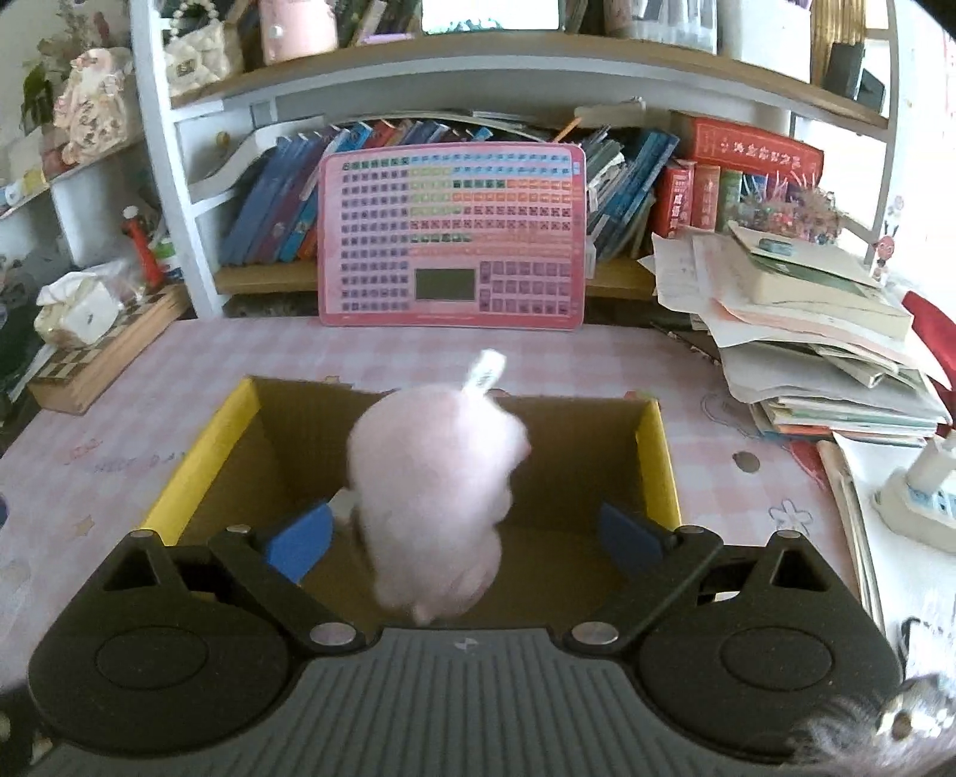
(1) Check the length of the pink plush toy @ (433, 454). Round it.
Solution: 10 cm
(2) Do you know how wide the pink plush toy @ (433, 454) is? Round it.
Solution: 7 cm
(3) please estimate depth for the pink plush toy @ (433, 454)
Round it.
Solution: 18 cm
